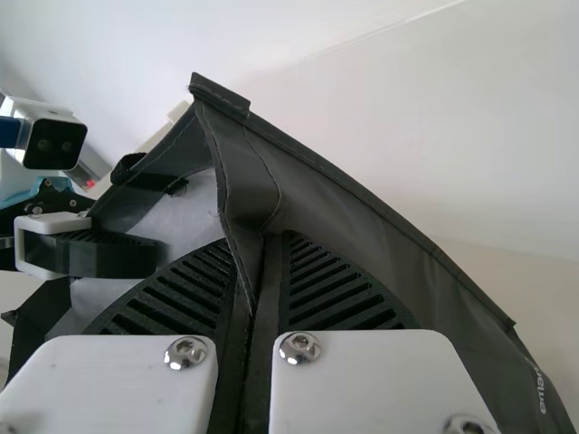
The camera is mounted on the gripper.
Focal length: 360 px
Q1. Distance between the surface at (153, 310) and the surface at (197, 306) please
A1. Close to 10 millimeters.

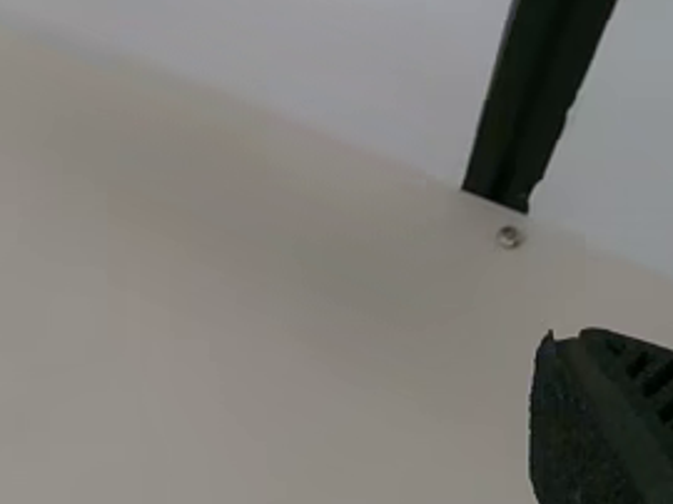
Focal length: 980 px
Q2. Distance between the surface at (509, 330) and the surface at (317, 300) please
A2. Close to 103 millimeters.

